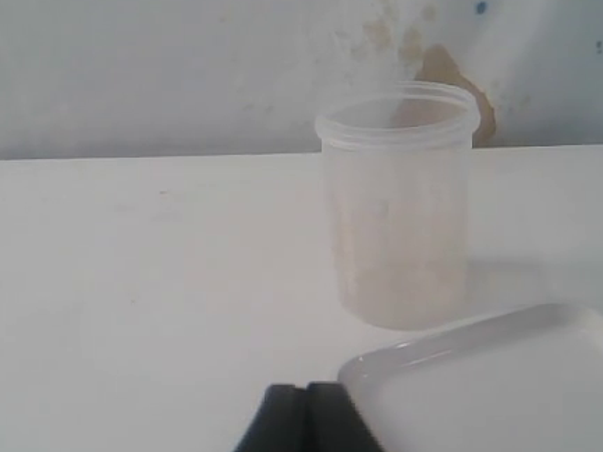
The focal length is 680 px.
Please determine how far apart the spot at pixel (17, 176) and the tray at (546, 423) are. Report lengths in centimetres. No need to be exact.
60 centimeters

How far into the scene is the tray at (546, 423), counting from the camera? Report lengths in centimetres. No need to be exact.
37 centimeters

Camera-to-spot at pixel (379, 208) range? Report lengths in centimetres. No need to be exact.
41 centimeters

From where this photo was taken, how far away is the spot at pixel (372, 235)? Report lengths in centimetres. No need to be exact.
42 centimeters

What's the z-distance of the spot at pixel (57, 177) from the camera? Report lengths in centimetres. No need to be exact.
73 centimeters

